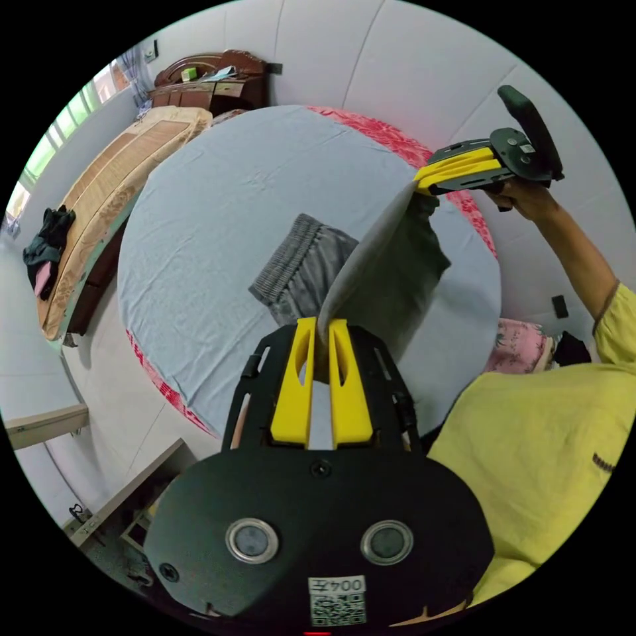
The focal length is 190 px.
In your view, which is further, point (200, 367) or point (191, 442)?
point (191, 442)

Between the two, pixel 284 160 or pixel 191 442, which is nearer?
pixel 284 160

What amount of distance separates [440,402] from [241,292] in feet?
1.834

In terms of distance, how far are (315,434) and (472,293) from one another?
1.933 ft

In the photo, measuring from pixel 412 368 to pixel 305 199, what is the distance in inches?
19.39

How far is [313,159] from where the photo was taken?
426 mm

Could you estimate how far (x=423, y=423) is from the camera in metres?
0.398

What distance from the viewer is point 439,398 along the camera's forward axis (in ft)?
1.348

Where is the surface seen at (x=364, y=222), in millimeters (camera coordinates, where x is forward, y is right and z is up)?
(425, 106, 259)

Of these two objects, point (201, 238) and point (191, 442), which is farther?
point (191, 442)

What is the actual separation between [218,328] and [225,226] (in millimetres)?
243

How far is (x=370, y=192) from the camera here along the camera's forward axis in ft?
1.445

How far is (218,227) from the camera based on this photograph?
14.57 inches

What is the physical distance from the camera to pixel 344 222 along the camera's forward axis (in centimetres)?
41.7

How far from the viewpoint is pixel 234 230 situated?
1.232ft

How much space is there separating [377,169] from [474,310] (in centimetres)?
53.7

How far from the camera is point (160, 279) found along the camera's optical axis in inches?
13.26

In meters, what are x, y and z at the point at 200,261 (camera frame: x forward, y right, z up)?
(0.357, -0.278, 0.143)

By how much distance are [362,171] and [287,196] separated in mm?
260

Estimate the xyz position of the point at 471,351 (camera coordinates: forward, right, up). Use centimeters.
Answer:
(44.0, 43.9, -8.0)

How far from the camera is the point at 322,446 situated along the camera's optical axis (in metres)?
0.357
